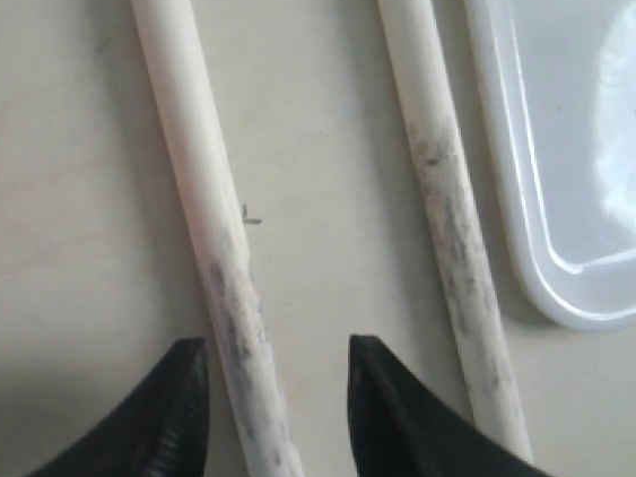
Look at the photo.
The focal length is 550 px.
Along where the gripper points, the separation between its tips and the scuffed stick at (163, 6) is 50 millimetres.
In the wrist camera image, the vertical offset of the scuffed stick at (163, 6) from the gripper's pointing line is 75 millimetres up.
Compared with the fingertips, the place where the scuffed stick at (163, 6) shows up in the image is higher.
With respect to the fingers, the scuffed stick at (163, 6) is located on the left.
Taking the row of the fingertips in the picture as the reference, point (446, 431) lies below it.
